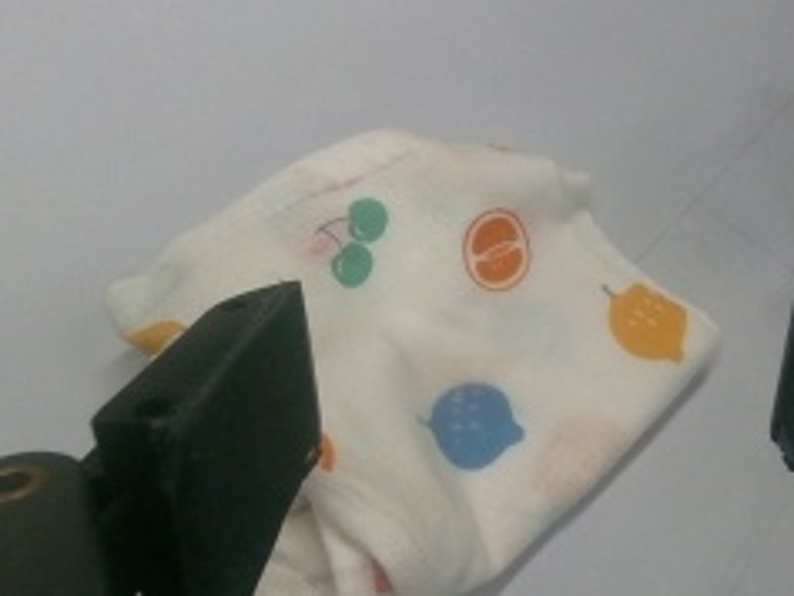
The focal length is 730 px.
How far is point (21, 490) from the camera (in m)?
0.074
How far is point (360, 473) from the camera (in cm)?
17.9
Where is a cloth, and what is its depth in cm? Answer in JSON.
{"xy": [507, 353], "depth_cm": 22.9}
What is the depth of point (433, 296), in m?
0.228
